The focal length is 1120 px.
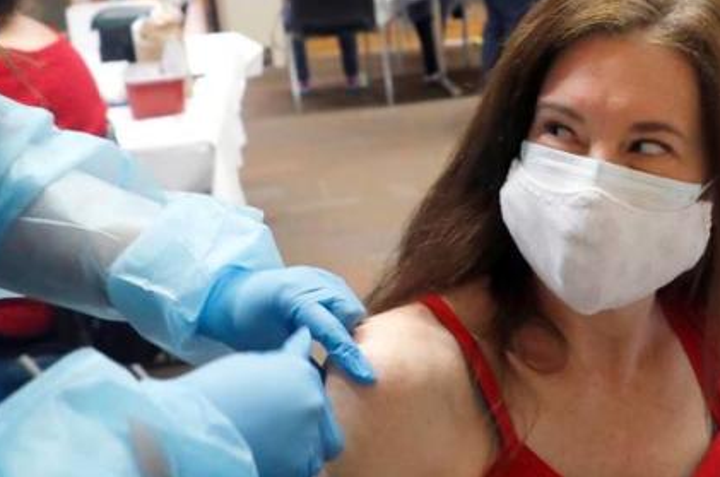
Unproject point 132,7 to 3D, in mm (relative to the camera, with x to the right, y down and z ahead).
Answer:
(-878, -903, 4483)

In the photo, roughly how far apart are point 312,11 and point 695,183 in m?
5.16

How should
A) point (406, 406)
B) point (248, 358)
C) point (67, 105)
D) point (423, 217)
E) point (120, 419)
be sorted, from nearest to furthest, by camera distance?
point (120, 419), point (248, 358), point (406, 406), point (423, 217), point (67, 105)

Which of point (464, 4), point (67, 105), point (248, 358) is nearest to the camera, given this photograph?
point (248, 358)

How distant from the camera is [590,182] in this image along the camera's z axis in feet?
3.33

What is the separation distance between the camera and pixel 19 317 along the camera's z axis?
7.59 feet

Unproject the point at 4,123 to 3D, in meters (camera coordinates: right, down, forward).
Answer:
(-0.30, -0.10, 1.00)

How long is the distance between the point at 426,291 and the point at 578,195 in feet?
0.62

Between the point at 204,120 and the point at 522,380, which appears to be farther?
the point at 204,120

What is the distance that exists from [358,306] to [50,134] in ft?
1.05

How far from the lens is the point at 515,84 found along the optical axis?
3.60ft

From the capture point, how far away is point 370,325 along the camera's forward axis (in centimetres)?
102

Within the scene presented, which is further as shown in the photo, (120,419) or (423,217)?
(423,217)

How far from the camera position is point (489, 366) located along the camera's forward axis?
104 cm

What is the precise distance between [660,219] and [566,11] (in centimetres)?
22

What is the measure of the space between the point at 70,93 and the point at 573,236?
66.7 inches

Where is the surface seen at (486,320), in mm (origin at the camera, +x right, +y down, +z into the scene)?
(123, 79, 1086)

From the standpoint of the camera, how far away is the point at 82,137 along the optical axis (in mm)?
1042

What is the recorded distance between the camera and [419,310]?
3.47ft

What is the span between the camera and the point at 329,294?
935mm

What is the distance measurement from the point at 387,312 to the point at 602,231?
22 centimetres

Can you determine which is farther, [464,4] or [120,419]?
[464,4]

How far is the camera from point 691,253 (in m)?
1.05
